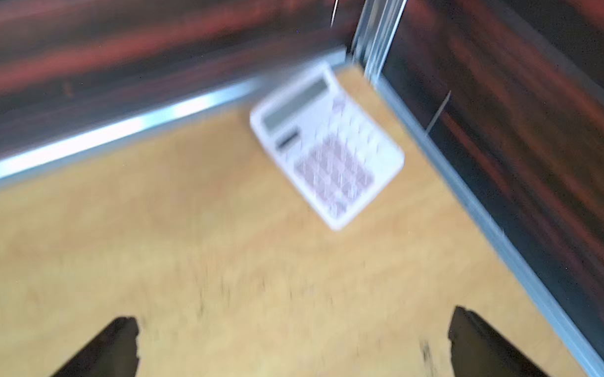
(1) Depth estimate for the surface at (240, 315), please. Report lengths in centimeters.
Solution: 30.5 centimeters or so.
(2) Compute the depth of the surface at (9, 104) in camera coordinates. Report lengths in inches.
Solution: 12.2 inches or so.
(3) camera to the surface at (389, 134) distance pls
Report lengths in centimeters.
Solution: Roughly 39.3 centimeters from the viewpoint.
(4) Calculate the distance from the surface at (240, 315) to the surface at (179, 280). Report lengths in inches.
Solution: My estimate is 2.5 inches.
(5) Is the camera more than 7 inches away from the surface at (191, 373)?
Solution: yes
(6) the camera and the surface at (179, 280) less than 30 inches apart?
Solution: yes
